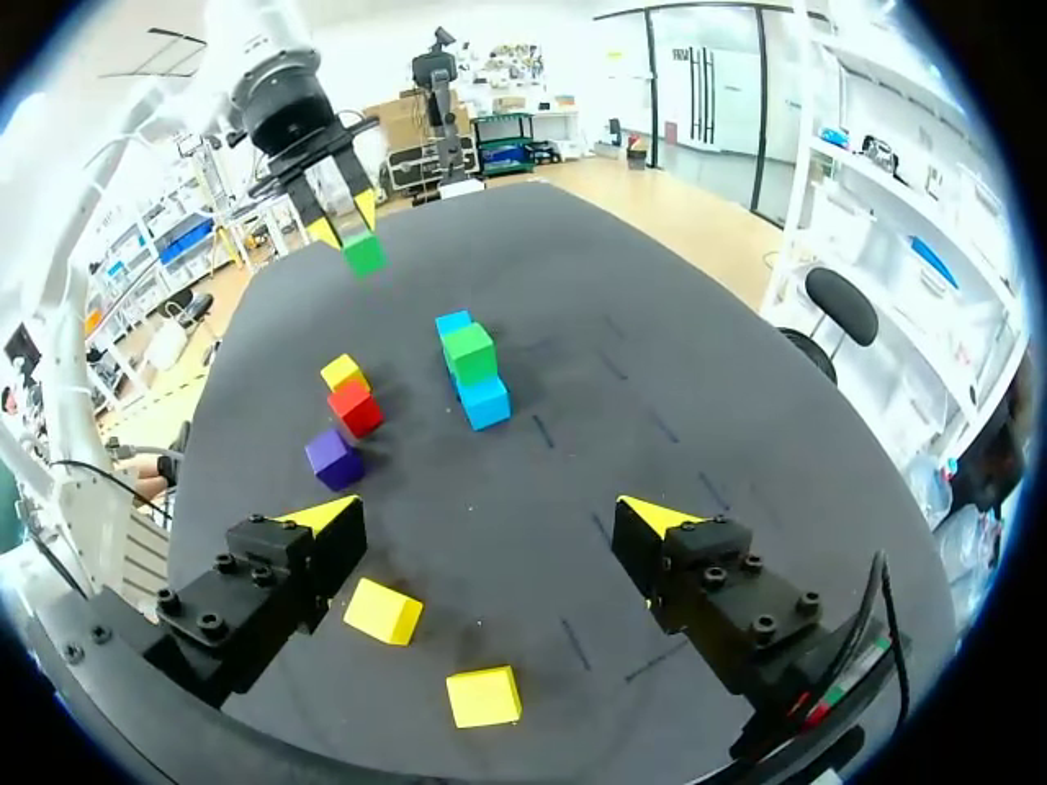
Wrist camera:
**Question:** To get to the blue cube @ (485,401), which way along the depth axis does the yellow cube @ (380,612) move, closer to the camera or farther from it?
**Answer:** farther

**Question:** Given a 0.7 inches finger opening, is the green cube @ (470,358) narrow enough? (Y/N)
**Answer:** N

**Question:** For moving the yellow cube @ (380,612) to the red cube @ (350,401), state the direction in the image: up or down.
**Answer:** up

